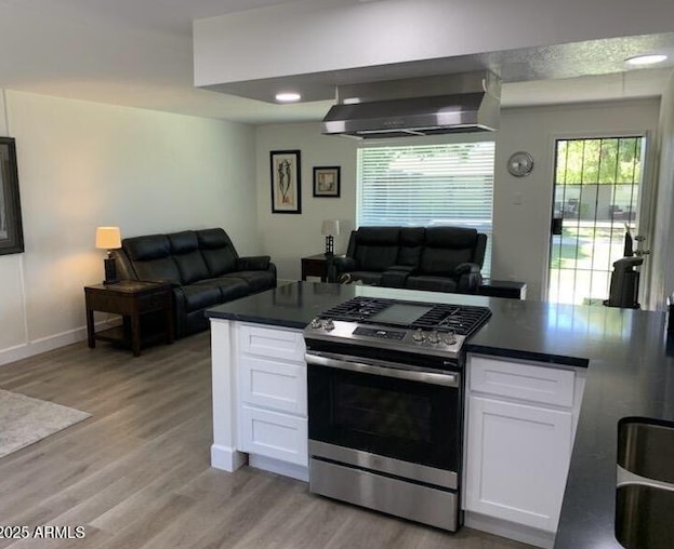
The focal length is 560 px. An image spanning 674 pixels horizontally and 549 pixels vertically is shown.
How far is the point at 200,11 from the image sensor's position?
2605mm

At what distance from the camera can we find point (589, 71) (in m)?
2.57

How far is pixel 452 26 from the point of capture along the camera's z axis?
7.34 feet

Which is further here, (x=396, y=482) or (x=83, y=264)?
(x=83, y=264)

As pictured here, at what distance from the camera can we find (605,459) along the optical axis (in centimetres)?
125

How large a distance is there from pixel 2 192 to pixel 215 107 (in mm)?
2213

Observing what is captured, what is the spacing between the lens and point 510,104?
5.84 meters

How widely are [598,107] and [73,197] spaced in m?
5.37

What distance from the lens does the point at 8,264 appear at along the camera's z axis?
15.6 ft

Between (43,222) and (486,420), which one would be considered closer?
(486,420)

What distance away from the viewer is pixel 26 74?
157 inches

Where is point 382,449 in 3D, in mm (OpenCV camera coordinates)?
(202, 775, 2471)

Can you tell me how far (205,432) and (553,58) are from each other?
9.13 ft

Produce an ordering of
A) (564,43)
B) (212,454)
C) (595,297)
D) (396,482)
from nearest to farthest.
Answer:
1. (564,43)
2. (396,482)
3. (212,454)
4. (595,297)

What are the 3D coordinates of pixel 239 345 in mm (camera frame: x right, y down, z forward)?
(-497, 362, 2845)

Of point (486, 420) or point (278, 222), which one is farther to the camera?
point (278, 222)

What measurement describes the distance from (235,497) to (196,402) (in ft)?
4.31

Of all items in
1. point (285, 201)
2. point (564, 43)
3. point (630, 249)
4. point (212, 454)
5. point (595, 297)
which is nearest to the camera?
point (564, 43)

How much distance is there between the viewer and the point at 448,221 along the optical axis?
22.4ft

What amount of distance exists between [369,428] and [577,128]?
15.8 ft

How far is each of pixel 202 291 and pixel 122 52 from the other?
9.09 feet

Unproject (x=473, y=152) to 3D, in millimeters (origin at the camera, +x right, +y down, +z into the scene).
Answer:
(1605, -1433, 6567)

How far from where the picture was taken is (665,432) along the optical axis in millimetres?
1473
